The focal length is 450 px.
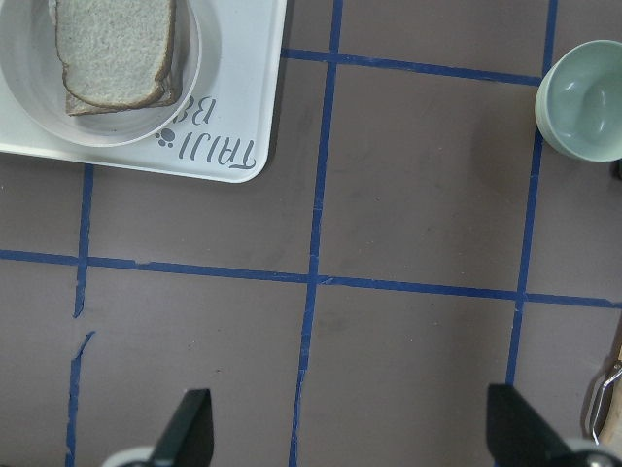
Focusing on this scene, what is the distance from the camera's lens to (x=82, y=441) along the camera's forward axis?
48.8 centimetres

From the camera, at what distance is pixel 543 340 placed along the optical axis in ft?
1.704

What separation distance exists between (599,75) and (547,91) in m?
0.080

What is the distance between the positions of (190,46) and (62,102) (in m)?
0.147

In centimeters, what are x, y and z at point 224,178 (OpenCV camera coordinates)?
(-9.8, -5.5, 47.7)

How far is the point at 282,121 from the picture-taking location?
1.589 feet

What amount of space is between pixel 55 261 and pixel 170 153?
167 mm

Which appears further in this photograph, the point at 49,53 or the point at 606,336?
the point at 606,336

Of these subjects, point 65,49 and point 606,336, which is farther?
point 606,336

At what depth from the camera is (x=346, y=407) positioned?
1.671 ft

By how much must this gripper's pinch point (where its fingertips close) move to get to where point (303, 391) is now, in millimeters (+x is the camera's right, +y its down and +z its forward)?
(-26, 121, 345)

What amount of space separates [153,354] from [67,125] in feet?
0.852

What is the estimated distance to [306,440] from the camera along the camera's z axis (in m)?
0.509

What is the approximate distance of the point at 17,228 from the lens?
472 millimetres

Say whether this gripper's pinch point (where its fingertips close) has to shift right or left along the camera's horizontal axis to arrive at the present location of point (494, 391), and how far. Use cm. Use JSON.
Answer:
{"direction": "right", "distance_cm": 4.5}

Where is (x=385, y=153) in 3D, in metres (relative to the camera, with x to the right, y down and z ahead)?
(0.075, -0.085, 0.493)

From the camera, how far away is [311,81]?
19.04 inches

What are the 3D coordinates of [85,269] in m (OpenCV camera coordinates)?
(-0.247, 0.042, 0.478)

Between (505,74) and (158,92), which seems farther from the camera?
(505,74)

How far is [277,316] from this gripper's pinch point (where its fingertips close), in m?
0.344

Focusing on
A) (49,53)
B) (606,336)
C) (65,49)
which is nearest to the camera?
(65,49)

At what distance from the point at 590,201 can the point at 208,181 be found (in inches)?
16.96

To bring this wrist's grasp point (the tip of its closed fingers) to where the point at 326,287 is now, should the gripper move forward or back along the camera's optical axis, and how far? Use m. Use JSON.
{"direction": "forward", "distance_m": 0.339}

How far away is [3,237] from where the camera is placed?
1.546 feet

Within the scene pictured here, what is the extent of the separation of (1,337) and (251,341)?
0.866 feet

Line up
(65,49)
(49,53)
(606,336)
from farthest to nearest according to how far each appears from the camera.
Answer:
(606,336) > (49,53) > (65,49)

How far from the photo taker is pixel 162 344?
0.489 meters
